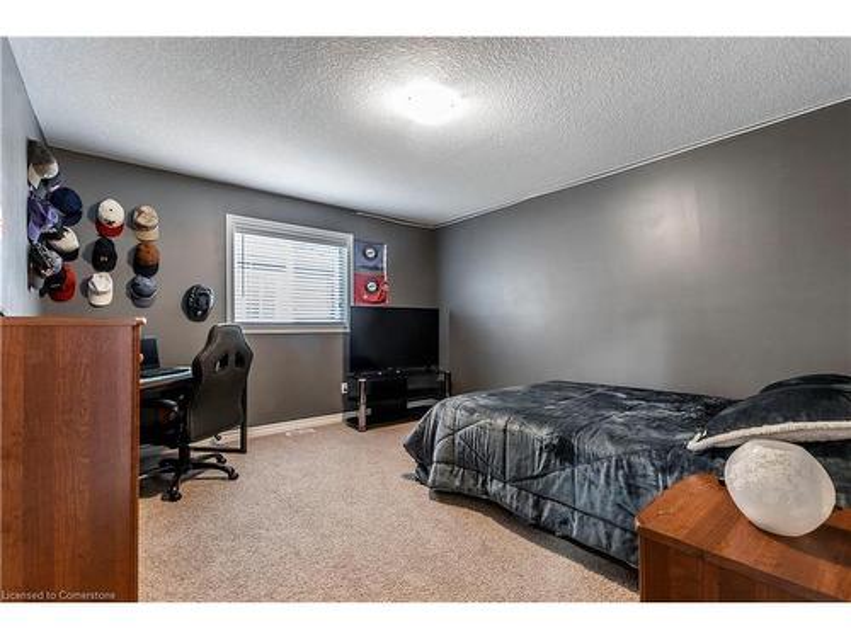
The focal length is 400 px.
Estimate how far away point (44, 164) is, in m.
2.156
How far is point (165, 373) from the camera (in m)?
2.822
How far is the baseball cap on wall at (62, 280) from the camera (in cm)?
272.5
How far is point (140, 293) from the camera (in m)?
3.082
